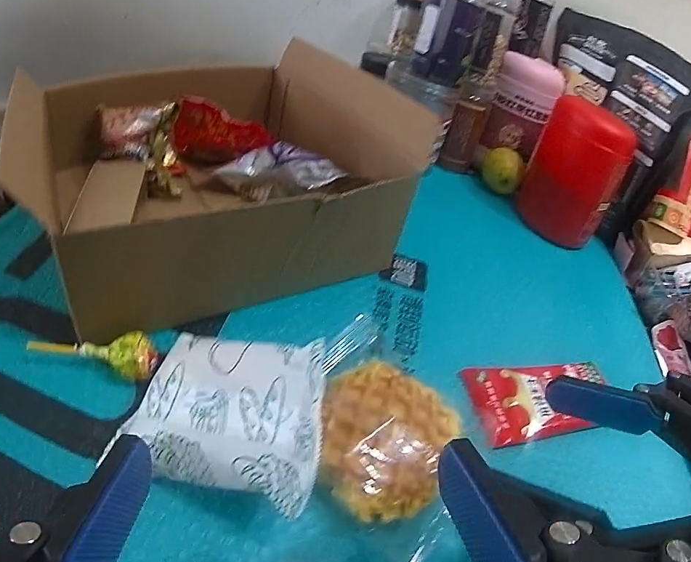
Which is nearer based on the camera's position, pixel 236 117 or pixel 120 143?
pixel 120 143

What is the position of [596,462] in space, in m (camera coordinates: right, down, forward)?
(0.179, 0.119, 0.257)

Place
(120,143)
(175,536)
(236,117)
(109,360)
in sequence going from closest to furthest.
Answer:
(175,536), (109,360), (120,143), (236,117)

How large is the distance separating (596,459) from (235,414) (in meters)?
0.247

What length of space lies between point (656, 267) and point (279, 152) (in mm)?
413

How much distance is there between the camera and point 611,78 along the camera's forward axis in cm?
43.3

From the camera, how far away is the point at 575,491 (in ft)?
0.776

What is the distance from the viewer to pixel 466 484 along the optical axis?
93mm

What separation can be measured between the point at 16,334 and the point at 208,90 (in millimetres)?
292

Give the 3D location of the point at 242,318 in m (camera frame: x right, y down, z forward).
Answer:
(-0.065, 0.023, 0.278)

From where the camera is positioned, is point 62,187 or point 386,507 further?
point 62,187

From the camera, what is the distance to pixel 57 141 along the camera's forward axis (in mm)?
333

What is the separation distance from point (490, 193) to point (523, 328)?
22.7 cm

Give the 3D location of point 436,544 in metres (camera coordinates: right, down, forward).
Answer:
(0.050, 0.132, 0.196)

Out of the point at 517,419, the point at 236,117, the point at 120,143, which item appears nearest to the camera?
the point at 517,419

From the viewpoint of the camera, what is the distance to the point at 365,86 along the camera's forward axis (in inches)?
13.17

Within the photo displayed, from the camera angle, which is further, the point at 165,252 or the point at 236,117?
the point at 236,117

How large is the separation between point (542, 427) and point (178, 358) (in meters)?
0.227

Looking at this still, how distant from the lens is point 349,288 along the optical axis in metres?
0.323

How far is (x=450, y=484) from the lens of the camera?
0.103 m

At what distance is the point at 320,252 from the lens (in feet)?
0.930

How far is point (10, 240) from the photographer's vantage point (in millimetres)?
276

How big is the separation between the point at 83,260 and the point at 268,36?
1.742 ft
